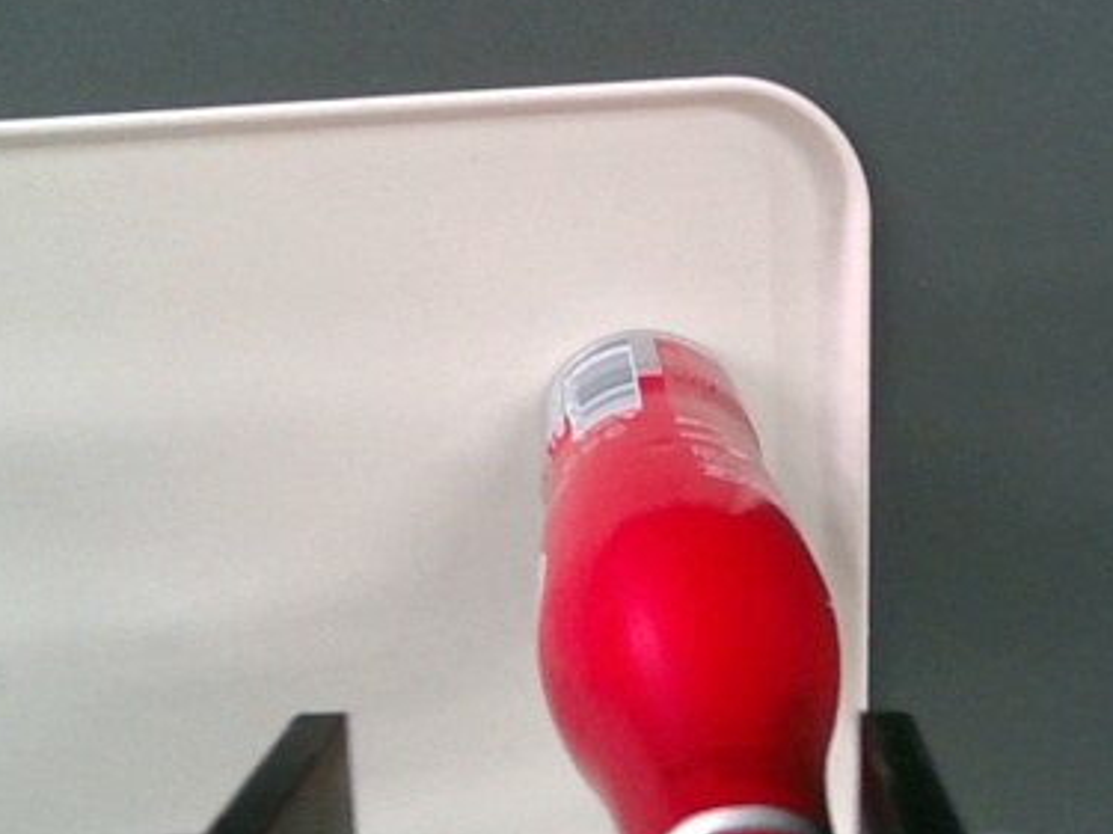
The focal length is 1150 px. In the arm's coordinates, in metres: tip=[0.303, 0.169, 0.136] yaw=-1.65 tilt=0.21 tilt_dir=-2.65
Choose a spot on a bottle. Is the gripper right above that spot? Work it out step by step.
Bottle: at (684, 645)
Where the gripper would land: (586, 726)
Gap right in the picture ≈ 0.014 m
Gap up in the picture ≈ 0.010 m
Picture right, in the arm's axes = (cos(yaw), sin(yaw)) = (cos(-1.65), sin(-1.65)) = (-0.079, -0.997)
Picture up, in the arm's axes = (-sin(yaw), cos(yaw)) = (0.997, -0.079)
Move = gap right × picture right + gap up × picture up = 0.014 × (-0.079, -0.997) + 0.010 × (0.997, -0.079) = (0.009, -0.015) m
New position = tip + move = (0.303, 0.169) + (0.009, -0.015) = (0.312, 0.154) m
Distance to move = √(0.009² + (-0.015)²) = 0.017 m
Lined up (within 0.02 m)? 0.017 < 0.02, so yes
